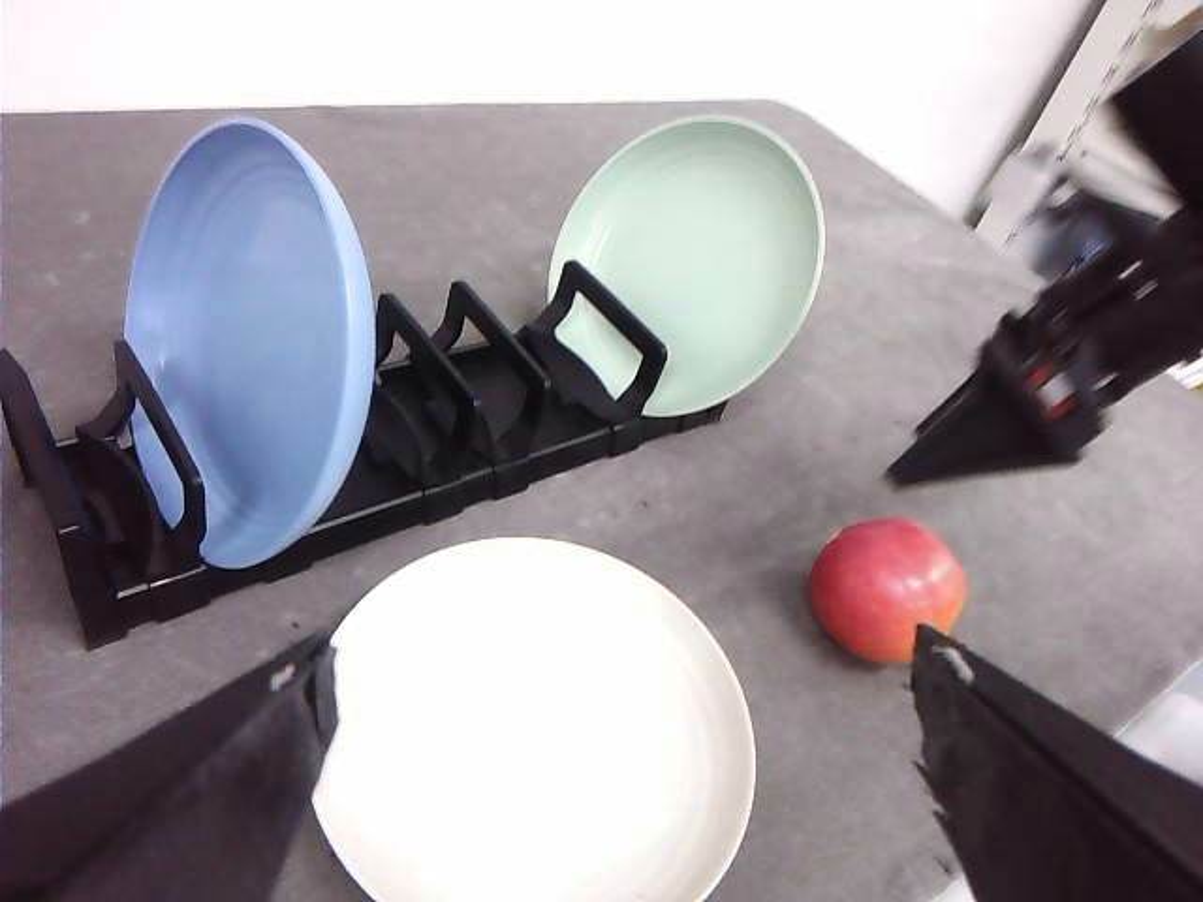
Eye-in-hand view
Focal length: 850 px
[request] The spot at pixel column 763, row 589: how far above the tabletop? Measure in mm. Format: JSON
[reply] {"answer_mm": 0}
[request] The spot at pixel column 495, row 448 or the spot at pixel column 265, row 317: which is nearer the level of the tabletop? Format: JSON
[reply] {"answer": "spot at pixel column 495, row 448"}
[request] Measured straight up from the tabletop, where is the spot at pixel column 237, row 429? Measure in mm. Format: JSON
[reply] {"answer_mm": 50}
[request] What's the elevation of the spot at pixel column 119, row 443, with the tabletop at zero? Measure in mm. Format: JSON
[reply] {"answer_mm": 23}
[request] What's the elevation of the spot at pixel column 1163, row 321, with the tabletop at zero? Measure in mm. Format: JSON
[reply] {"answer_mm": 241}
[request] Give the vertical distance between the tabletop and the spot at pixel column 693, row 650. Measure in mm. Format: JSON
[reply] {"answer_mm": 23}
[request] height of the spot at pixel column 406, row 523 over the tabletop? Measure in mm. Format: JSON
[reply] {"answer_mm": 0}
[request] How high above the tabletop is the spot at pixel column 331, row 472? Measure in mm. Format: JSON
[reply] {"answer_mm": 109}
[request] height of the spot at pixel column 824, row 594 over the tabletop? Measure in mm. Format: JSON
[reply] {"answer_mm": 31}
